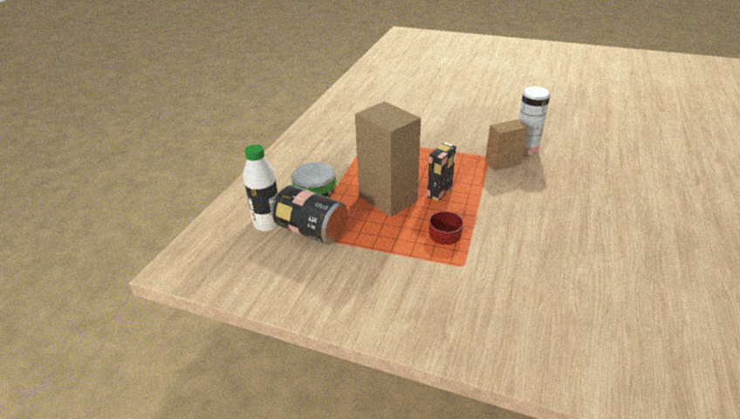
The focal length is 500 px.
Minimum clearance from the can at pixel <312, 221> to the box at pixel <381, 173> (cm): 8
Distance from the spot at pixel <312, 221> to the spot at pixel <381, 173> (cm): 15
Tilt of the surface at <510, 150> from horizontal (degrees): 90
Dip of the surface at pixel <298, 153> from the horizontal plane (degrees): 0
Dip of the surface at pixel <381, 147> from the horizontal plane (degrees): 90
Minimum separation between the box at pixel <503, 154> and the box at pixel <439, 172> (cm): 11
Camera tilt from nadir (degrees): 53
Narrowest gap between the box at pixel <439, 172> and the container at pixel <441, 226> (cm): 6
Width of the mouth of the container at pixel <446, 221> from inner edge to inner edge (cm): 5
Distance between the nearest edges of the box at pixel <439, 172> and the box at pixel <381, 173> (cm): 2
